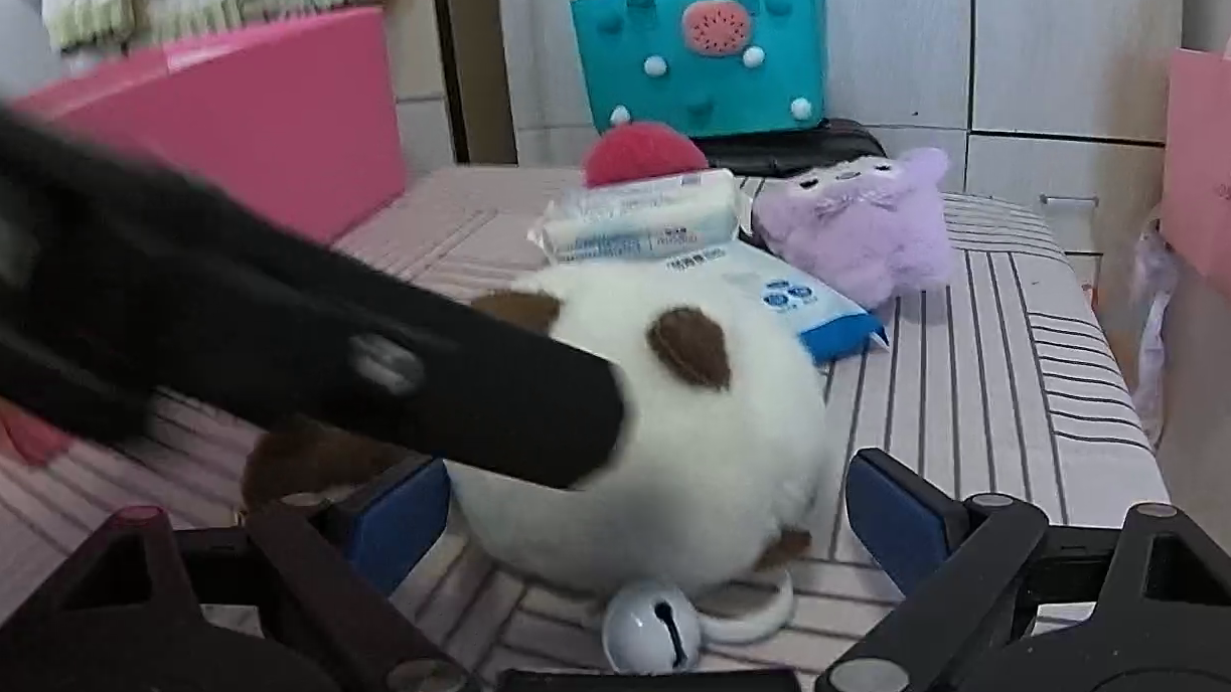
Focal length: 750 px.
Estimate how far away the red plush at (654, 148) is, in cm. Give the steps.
Actual span ≈ 5.4 cm
Endpoints: (586, 159), (693, 142)
Apparent span = √((693 − 586)² + (159 − 142)²) = 108 px
Distance = focal length × actual span / apparent span = 750 × 5.4 / 108 = 37.5 cm
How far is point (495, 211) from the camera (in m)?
0.389
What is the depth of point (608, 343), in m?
0.136
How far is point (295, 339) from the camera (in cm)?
6.4
